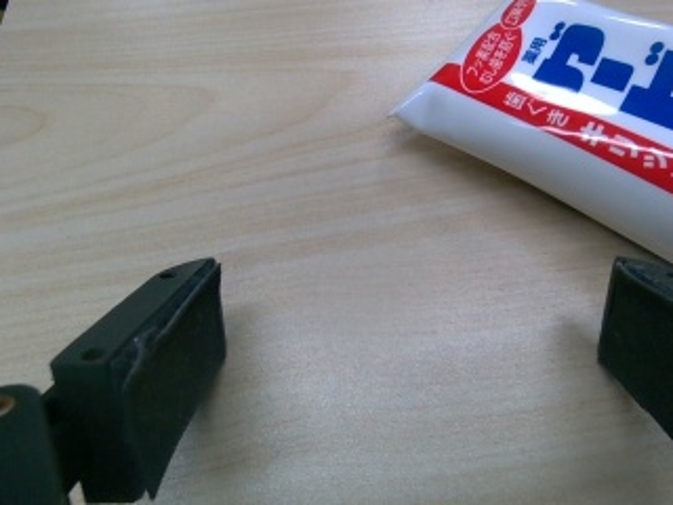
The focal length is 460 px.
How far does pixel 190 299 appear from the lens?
0.256 ft

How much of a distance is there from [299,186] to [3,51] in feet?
0.383

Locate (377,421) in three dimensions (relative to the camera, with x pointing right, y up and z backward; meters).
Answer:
(0.009, -0.036, -0.096)

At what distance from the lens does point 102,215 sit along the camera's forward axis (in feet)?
0.411

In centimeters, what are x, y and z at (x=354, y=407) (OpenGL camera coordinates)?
(0.4, -3.3, -9.8)

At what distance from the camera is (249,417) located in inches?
3.87

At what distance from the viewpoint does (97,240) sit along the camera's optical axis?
12.1 cm

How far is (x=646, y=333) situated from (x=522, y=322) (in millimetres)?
32

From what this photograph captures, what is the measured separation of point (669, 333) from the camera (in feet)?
0.223

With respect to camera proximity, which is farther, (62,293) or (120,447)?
(62,293)

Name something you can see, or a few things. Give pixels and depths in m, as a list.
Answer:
- tube (648, 135): 0.090 m

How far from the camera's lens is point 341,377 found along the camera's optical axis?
0.331ft

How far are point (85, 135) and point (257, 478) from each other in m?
0.109

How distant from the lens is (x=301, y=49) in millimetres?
152

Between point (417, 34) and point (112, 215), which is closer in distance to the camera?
point (112, 215)

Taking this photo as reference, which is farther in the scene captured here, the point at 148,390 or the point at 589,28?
the point at 589,28

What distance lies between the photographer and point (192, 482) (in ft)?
0.306

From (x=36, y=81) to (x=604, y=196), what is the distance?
169 mm
